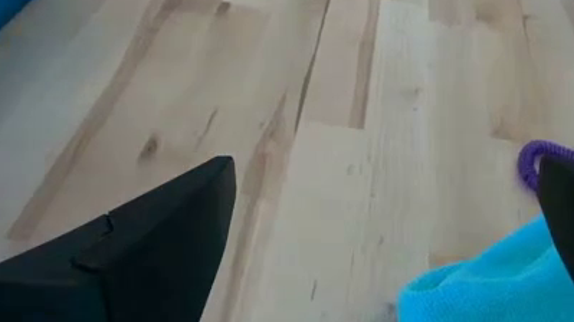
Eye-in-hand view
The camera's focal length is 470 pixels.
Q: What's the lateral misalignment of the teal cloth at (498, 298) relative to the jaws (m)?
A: I'd say 0.053 m right.
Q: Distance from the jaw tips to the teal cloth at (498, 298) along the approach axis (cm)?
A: 5.6 cm from the fingertips.
